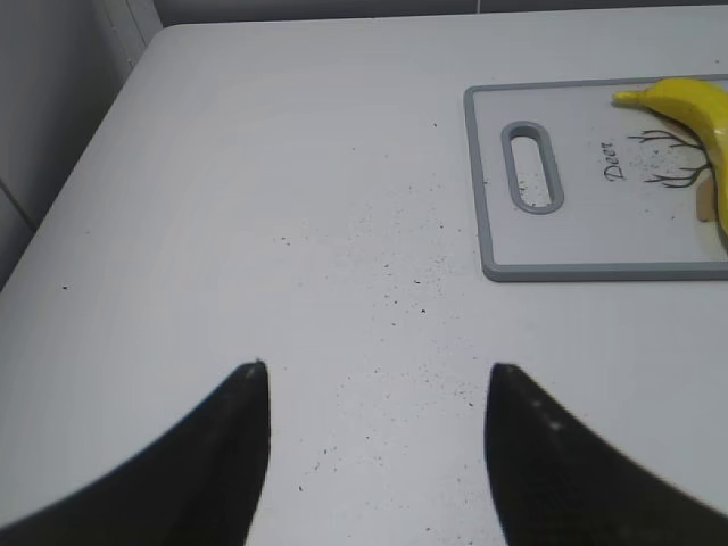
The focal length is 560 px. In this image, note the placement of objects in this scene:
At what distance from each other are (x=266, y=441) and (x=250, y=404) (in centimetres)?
1.8

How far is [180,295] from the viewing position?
0.418 m

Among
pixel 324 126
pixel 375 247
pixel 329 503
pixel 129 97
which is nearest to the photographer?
pixel 329 503

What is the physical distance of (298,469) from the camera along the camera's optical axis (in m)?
0.331

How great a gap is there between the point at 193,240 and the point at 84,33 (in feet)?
1.094

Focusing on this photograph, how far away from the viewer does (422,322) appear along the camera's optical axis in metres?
0.387

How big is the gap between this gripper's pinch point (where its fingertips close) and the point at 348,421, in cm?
23.7

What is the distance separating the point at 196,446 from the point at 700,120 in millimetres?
495

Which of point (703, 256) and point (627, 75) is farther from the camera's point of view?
point (627, 75)

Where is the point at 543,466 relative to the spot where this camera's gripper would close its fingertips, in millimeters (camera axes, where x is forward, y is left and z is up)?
(-34, -25, 0)

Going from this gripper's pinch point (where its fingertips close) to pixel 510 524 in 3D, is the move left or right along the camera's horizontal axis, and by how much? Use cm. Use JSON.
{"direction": "right", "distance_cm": 2.4}

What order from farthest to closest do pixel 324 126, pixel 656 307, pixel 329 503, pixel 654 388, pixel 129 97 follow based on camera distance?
pixel 129 97
pixel 324 126
pixel 656 307
pixel 654 388
pixel 329 503

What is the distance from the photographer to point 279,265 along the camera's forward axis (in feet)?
1.408

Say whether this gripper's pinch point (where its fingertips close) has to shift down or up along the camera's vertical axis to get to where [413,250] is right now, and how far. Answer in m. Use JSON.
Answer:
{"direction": "up", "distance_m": 0.037}

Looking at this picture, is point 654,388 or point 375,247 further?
point 375,247

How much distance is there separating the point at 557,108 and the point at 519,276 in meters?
0.197

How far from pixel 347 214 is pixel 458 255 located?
3.90 inches

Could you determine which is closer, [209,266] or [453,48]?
[209,266]

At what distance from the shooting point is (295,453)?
0.337 meters

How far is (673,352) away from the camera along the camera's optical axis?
359 millimetres

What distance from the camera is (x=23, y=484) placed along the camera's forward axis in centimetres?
33.8

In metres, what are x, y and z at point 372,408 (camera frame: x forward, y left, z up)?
(0.351, -0.003, -0.096)

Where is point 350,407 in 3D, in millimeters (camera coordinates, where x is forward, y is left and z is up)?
(352, 11, -96)

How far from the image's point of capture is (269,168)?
1.644 ft

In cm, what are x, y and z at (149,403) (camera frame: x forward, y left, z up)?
(36.5, 14.2, -9.6)

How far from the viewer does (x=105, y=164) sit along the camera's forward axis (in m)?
0.523

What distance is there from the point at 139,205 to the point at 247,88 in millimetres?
179
